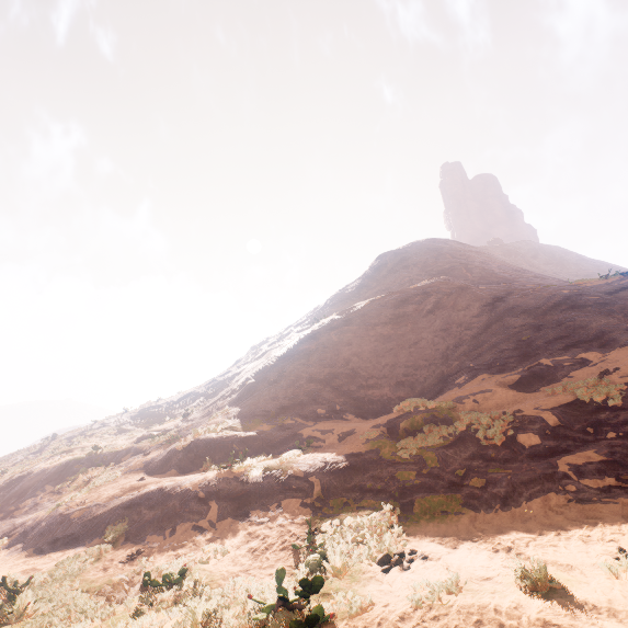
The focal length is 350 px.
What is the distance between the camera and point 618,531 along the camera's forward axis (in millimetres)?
5070

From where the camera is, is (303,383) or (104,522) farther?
(303,383)

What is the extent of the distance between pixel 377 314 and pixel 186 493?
1366 centimetres

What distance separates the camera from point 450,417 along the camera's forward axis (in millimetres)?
10325

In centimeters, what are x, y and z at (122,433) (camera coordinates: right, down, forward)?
(-1571, 992, 2902)

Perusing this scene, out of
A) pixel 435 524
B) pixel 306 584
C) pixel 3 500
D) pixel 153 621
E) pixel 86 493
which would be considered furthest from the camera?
pixel 3 500

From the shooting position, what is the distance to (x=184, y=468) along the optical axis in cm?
1385

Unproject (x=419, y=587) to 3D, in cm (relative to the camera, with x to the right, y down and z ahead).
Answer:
(148, 385, 472)

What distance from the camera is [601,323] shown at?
40.7ft

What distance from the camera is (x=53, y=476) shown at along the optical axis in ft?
62.8

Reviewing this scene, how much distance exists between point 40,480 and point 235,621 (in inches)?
802

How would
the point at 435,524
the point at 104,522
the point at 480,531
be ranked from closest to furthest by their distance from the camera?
the point at 480,531 → the point at 435,524 → the point at 104,522

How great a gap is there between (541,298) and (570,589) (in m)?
14.5

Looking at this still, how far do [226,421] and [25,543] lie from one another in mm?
7761

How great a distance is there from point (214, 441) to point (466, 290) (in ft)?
49.1

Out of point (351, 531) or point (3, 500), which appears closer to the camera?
point (351, 531)

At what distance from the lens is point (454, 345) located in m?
16.7

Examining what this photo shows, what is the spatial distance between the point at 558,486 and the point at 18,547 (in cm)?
1682

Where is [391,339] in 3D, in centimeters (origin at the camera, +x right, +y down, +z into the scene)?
(424, 142, 1876)

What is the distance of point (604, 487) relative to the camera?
20.2ft

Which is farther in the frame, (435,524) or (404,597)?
(435,524)

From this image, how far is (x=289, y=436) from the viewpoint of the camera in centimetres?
1350

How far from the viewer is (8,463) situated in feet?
92.4
